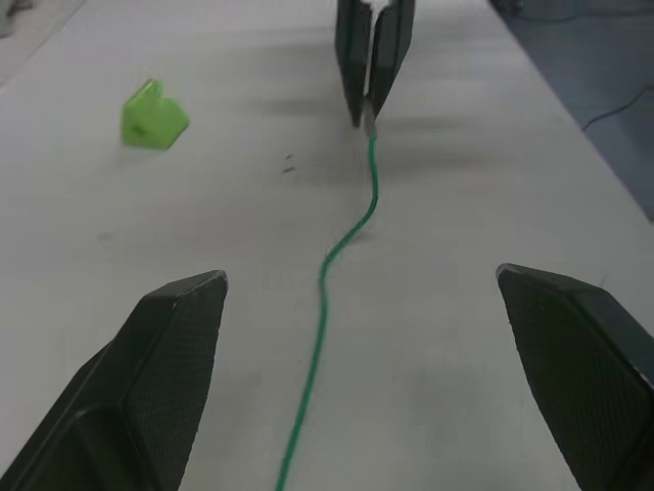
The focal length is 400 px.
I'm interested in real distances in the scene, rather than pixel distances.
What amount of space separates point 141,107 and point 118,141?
0.037 meters

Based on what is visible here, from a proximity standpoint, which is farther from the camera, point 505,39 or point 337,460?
point 505,39

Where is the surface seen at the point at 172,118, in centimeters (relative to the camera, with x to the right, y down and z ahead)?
(-9.4, -7.8, 24.7)

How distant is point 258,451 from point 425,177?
5.91 inches

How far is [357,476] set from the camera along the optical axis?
11.6cm

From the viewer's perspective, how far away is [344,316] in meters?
0.157

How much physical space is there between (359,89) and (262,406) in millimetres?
146

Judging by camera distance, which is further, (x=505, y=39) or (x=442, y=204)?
(x=505, y=39)

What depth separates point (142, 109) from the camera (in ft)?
0.759

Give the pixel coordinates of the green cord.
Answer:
(324, 294)

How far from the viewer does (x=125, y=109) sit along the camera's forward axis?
0.228m

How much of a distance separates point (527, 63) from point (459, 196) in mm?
157

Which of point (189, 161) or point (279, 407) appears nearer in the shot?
point (279, 407)

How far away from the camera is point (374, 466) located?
11.6cm

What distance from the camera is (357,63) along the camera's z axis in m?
0.190

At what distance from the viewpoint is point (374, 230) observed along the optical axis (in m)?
0.187

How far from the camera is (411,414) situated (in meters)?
0.121

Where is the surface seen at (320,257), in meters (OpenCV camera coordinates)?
(-0.002, 0.006, 0.179)
